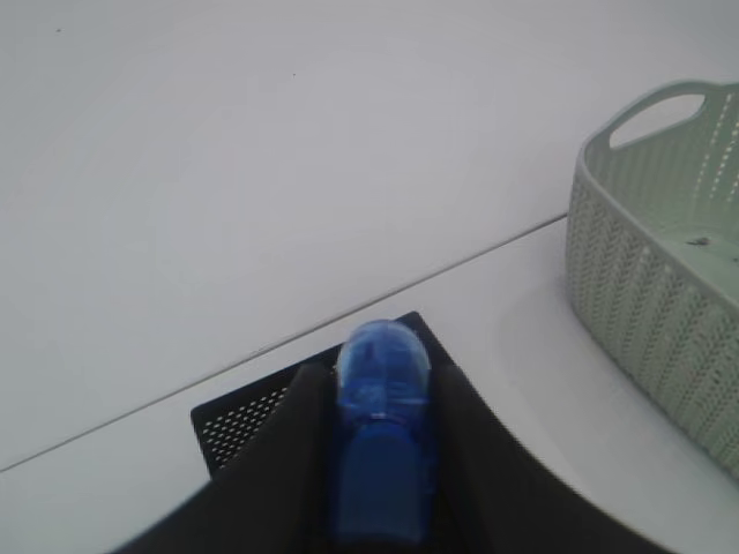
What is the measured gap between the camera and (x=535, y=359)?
290 millimetres

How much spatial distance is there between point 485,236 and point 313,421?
0.274m

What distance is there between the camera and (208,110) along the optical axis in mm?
455

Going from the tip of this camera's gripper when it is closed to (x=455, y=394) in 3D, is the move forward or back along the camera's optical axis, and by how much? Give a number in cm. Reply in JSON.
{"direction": "back", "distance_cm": 1.7}

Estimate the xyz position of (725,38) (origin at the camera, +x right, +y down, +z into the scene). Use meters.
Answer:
(0.324, -0.200, 0.521)

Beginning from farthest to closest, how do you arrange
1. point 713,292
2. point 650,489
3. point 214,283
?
point 214,283
point 650,489
point 713,292

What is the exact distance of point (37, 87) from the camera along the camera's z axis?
483mm

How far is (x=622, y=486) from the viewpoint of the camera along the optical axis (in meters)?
0.245

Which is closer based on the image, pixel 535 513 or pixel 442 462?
pixel 535 513

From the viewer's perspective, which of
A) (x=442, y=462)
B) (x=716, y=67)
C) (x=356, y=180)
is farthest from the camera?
(x=716, y=67)

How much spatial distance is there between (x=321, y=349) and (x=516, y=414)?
0.334 ft

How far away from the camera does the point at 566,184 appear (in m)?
0.385

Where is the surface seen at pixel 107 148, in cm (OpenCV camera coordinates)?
(-19.4, -8.1, 42.3)

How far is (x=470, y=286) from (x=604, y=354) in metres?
0.078

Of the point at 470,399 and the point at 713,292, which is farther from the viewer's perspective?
the point at 713,292

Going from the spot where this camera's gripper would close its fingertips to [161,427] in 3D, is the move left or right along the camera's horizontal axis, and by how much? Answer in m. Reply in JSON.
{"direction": "left", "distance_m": 0.100}

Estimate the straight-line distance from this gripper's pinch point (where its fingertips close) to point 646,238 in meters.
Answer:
0.148

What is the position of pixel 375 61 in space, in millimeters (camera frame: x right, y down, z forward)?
(5, -174, 506)

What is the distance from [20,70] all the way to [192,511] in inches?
21.85

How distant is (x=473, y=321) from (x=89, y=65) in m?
0.418

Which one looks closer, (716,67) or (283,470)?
(283,470)

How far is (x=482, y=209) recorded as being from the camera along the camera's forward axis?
36.9 centimetres

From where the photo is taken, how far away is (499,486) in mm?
76

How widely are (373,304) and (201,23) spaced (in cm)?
39.0

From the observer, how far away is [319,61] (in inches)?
19.97

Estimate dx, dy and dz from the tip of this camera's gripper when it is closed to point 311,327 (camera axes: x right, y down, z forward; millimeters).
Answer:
(-34, 6, 186)

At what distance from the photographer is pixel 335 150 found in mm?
416
